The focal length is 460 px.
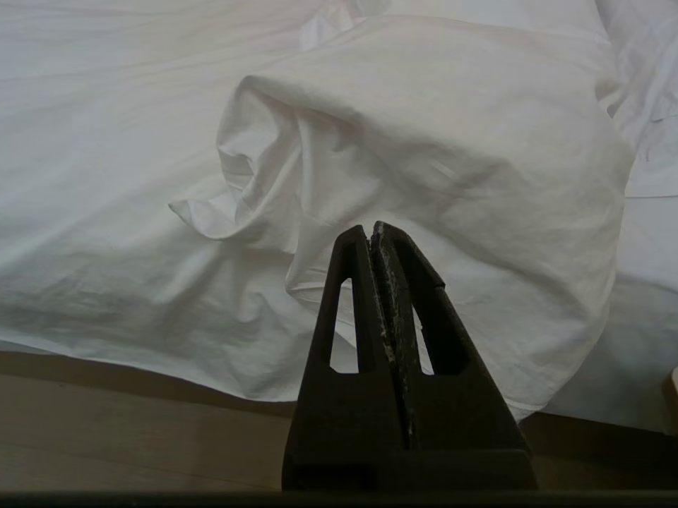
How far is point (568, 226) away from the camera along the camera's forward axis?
12.81 inches

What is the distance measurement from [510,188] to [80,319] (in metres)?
0.41

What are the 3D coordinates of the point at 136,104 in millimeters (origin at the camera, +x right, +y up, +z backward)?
(-208, 153, -470)

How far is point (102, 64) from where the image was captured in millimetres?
532

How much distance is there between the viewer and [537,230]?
326 millimetres

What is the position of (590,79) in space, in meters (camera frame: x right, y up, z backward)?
(0.182, 0.126, -0.324)

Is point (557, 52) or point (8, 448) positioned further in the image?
point (8, 448)

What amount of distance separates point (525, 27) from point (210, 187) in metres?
0.32

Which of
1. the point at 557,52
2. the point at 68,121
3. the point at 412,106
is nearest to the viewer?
the point at 412,106

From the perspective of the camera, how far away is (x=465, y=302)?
1.211 ft

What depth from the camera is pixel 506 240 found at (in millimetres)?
333

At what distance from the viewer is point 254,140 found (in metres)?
0.32

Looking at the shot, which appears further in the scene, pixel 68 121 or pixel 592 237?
pixel 68 121

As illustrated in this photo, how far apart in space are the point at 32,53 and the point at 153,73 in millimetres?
182

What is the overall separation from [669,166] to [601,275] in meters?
0.18

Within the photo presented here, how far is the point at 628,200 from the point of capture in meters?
0.42

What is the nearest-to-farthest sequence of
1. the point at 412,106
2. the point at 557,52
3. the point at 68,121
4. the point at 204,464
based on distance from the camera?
1. the point at 412,106
2. the point at 557,52
3. the point at 68,121
4. the point at 204,464

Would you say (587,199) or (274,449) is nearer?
(587,199)

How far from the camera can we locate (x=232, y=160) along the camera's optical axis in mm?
329

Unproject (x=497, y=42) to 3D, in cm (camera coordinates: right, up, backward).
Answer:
(11.7, 15.6, -33.4)

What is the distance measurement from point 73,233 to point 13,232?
0.204 feet

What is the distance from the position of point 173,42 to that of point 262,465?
2.181ft

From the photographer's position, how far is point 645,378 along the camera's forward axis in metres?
0.45
